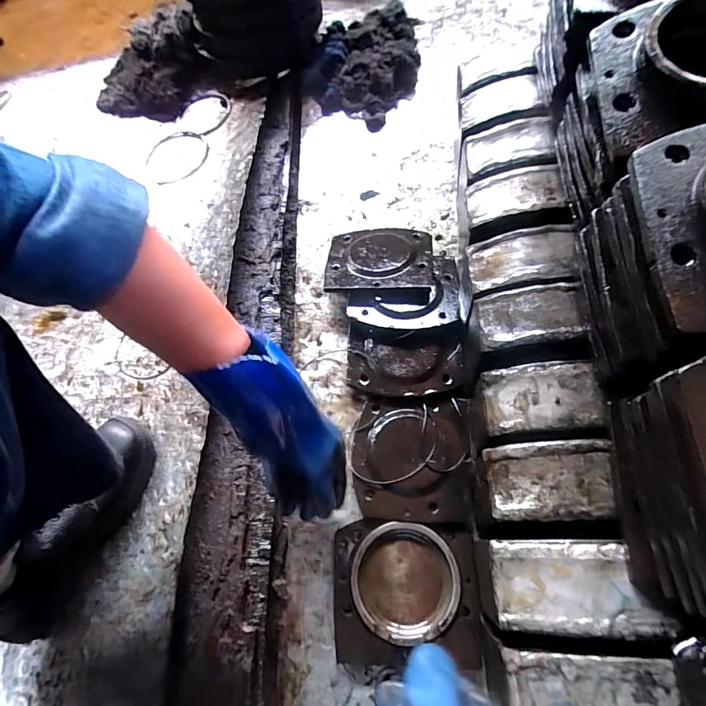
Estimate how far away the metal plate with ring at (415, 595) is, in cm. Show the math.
Edges: (397, 522), (397, 668)
Actual span ≈ 16.0 cm
Span in pixels = 668 - 522 = 146 px
Focal length ≈ 410 px
Distance = focal length · actual span / span in pixels = 410 · 16.0 / 146 = 44.9 cm
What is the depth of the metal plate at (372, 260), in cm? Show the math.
Edges: (326, 262), (433, 259)
Actual span ≈ 16.2 cm
Span in pixels = √((433 - 326)² + (262 - 259)²) = 107 px
Distance = focal length · actual span / span in pixels = 410 · 16.2 / 107 = 62.1 cm
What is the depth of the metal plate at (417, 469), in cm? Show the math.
Edges: (418, 403), (418, 523)
Actual span ≈ 14.8 cm
Span in pixels = 523 - 403 = 120 px
Distance = focal length · actual span / span in pixels = 410 · 14.8 / 120 = 50.6 cm
